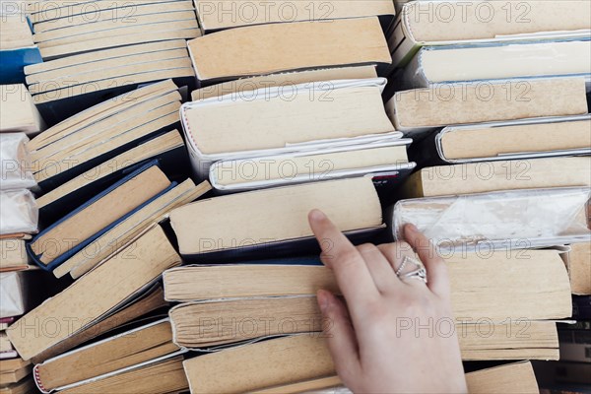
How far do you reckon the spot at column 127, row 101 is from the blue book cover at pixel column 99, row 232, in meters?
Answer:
0.109 metres
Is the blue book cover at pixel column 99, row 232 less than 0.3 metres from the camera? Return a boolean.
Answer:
False
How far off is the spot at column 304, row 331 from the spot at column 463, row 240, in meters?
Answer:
0.147 metres
